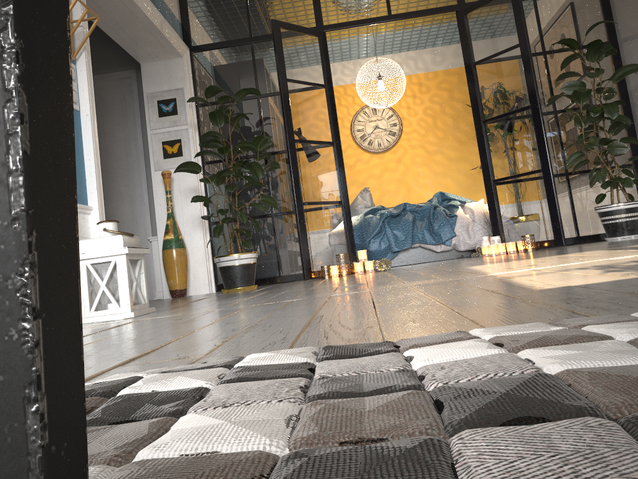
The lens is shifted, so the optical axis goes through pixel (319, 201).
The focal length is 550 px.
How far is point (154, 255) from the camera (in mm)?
5292

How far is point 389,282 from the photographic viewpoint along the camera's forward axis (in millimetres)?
2668

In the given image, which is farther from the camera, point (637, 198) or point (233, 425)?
point (637, 198)

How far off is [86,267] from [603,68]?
15.5 ft

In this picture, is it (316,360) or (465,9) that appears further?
(465,9)

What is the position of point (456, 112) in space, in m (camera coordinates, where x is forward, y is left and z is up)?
(7.80, -1.94, 1.26)

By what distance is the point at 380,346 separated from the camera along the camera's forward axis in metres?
0.69

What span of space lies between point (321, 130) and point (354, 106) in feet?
9.86

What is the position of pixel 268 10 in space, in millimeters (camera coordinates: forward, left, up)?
(5366, 494, 1856)

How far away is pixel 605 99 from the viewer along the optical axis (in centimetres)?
433

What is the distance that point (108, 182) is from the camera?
554 cm

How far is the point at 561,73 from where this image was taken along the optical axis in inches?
201

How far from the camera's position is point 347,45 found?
24.3ft

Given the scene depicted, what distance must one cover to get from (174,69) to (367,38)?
3028 millimetres

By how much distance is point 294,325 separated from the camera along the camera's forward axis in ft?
4.11

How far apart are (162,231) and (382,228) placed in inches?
83.1

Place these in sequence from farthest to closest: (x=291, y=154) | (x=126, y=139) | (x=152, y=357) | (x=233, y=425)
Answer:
(x=126, y=139), (x=291, y=154), (x=152, y=357), (x=233, y=425)

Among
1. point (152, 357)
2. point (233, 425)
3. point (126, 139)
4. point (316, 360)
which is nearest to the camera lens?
point (233, 425)

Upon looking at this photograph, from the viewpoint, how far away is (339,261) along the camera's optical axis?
16.1 ft

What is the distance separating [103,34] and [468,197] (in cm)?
501

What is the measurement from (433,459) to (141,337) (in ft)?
4.17

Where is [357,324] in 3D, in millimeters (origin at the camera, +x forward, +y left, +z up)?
(1126, -78, -251)

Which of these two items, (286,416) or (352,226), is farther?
(352,226)
